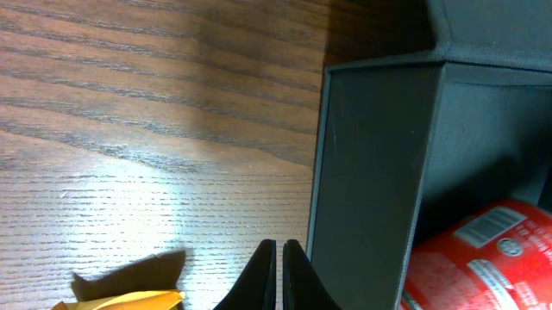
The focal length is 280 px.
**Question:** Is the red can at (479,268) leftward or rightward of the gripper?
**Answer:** Right

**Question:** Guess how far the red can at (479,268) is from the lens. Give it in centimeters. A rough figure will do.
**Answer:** Roughly 15 cm

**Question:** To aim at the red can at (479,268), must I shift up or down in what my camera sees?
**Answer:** Down

